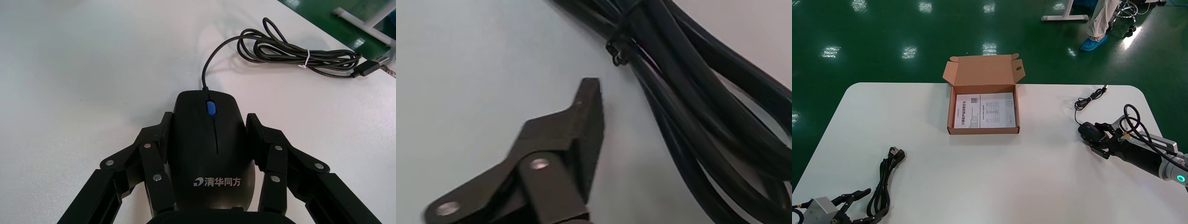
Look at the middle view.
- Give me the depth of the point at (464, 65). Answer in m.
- 0.233 meters
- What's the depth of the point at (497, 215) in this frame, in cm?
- 11.0 centimeters
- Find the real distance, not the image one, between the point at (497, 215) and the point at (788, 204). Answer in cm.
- 9.6 centimeters
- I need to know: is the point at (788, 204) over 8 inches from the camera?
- no
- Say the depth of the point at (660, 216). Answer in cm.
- 18.5 centimeters
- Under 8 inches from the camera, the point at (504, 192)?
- yes
